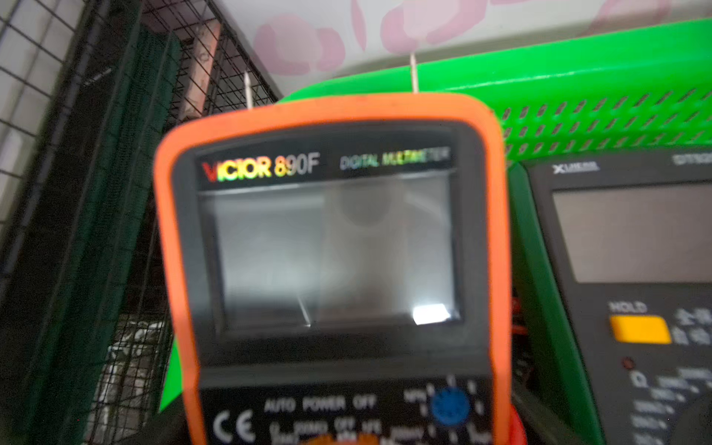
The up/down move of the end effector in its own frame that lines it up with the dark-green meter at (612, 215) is 4.9 centimetres up.
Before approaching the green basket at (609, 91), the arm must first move 10.8 centimetres right and 8.7 centimetres up.
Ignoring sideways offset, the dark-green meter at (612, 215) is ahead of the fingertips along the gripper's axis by 2.1 centimetres.
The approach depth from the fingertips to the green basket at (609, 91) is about 5.7 centimetres.
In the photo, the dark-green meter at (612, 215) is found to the right of the gripper.
